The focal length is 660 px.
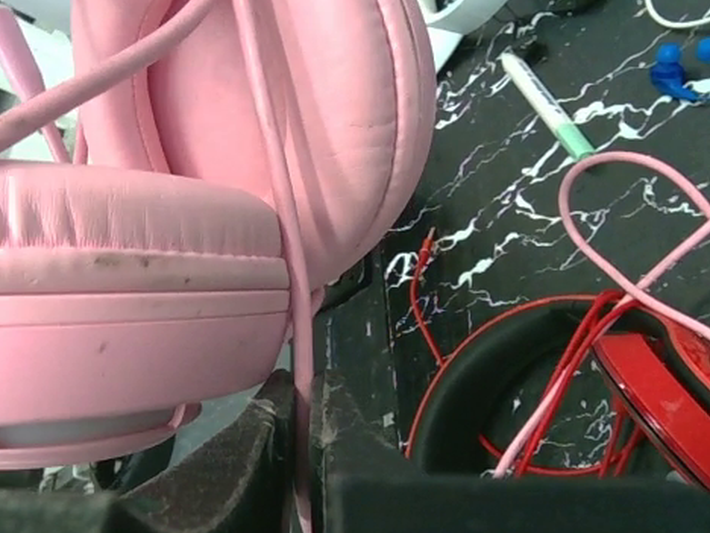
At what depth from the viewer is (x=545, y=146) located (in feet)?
1.386

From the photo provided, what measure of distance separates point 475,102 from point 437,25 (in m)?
0.069

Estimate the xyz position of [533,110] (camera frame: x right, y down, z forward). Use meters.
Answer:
(0.117, -0.102, 0.441)

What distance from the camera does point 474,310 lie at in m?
0.423

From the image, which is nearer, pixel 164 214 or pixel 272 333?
pixel 164 214

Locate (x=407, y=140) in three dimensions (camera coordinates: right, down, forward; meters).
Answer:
(0.011, -0.026, 0.139)

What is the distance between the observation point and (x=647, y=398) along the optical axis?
227mm

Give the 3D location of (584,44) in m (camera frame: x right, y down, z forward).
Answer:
(0.145, -0.139, 0.426)

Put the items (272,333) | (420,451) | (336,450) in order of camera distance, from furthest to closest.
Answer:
(420,451) → (272,333) → (336,450)

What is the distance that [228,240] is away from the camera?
0.384ft

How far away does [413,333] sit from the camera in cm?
46.1

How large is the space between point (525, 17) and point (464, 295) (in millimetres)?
203

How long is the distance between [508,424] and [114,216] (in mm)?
313

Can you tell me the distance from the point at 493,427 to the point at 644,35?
24.3cm

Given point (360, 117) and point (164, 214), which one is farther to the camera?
point (360, 117)

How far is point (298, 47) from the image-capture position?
0.135 m

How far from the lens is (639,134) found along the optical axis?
370 millimetres

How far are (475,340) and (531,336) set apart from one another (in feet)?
0.101

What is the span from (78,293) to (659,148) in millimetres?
335

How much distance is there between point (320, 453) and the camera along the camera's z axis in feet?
0.311

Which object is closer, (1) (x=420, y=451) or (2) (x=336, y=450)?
(2) (x=336, y=450)

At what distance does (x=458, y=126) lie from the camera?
0.497 meters

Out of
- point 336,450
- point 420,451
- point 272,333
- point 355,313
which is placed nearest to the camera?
point 336,450
